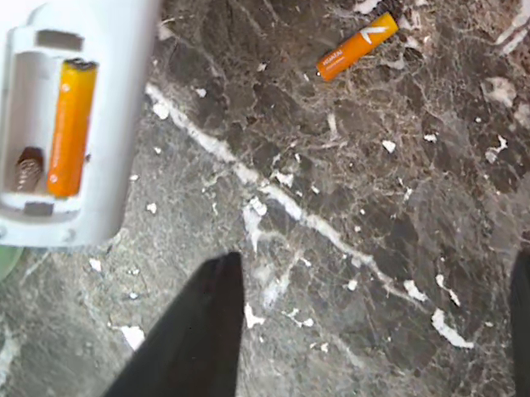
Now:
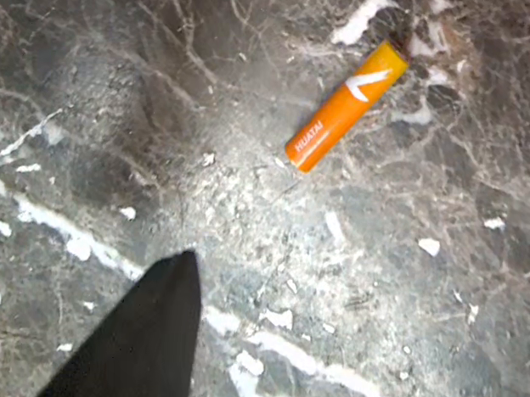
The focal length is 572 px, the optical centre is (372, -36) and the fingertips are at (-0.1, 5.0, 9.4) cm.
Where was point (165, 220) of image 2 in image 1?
[224, 101]
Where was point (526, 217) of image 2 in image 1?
[449, 137]
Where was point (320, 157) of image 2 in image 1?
[333, 76]
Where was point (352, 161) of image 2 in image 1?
[351, 84]
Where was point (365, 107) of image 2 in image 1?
[367, 49]
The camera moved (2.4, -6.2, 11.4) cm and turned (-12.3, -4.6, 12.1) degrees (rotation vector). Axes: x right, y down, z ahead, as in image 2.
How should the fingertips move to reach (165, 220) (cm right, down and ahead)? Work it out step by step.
In image 1: (224, 101)
Lens distortion: small
Without the rotation = (224, 101) rotated by (12.3, 4.6, -12.1) degrees = (294, -3)
Parallax in y = -3 - 220 = -223 px
Pixels from centre = -3 - (-36) = 33 px
Depth = (focal length * move down - pixels from centre * move ahead) / parallax = (572 * (-6.2) - 33 * 11.4) / (-223) = (-3546.4 - 376.2) / (-223) = -3922.6 / (-223) = 17.6 cm
Right of the camera ~ -6.4 cm
Down from the camera ~ 7.4 cm
From the fingertips = (right, down, depth) - fingertips = (-6.4, 7.4, 17.6) - (-0.1, 5.0, 9.4) = (-6.3, 2.4, 8.2) cm
Would closing now pinch that exact spot? no
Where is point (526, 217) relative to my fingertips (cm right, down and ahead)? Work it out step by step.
In image 1: (449, 137)
Lens distortion: small
Without the rotation = (449, 137) rotated by (12.3, 4.6, -12.1) degrees = (514, -12)
Parallax in y = -12 - 217 = -229 px
Pixels from centre = -12 - (-36) = 24 px
Depth = (focal length * move down - pixels from centre * move ahead) / parallax = (572 * (-6.2) - 24 * 11.4) / (-229) = (-3546.4 - 273.6) / (-229) = -3820 / (-229) = 16.7 cm
Right of the camera ~ 4.5 cm
Down from the camera ~ 6.9 cm
From the fingertips = (right, down, depth) - fingertips = (4.5, 6.9, 16.7) - (-0.1, 5.0, 9.4) = (4.6, 1.9, 7.3) cm
Would closing now pinch that exact spot? no
